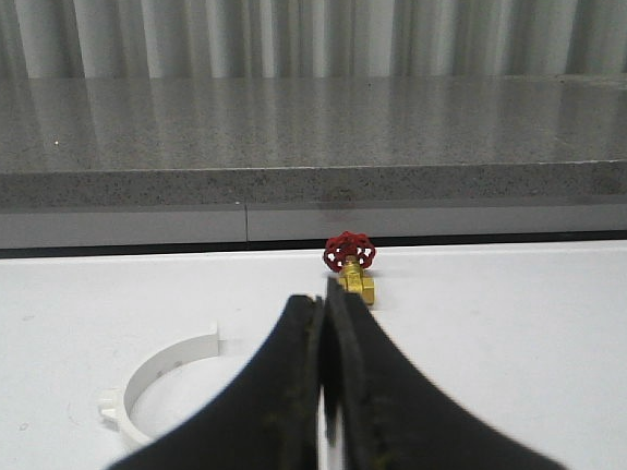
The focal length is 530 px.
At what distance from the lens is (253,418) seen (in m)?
0.07

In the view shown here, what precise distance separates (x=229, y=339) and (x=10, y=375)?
16.3 centimetres

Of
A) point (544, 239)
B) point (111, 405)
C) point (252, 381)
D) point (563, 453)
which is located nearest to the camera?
point (252, 381)

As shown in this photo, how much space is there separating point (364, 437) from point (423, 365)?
361mm

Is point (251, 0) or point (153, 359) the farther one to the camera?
point (251, 0)

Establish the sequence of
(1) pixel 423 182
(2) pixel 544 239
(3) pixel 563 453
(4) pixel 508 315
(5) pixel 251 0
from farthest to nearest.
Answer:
1. (5) pixel 251 0
2. (2) pixel 544 239
3. (1) pixel 423 182
4. (4) pixel 508 315
5. (3) pixel 563 453

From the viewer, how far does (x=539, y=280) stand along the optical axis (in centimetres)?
52.0

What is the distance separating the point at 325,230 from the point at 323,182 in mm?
63

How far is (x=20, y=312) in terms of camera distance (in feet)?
1.61

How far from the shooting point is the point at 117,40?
1027 millimetres

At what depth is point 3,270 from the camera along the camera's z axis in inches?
22.08

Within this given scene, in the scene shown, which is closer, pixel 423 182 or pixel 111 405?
pixel 111 405

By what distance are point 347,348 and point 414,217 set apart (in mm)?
507

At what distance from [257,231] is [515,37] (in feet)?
2.43

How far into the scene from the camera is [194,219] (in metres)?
0.58

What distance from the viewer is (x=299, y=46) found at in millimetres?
1022

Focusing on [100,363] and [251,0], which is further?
[251,0]

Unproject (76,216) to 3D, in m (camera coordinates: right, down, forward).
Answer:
(-0.251, -0.020, 0.576)

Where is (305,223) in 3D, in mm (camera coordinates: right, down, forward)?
(-8, -13, 590)

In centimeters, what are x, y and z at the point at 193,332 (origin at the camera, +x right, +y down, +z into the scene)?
(-10.2, 8.2, 46.2)

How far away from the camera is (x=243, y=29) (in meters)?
1.00

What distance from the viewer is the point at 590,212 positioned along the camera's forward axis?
1.948 ft

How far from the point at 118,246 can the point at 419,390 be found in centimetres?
56.7
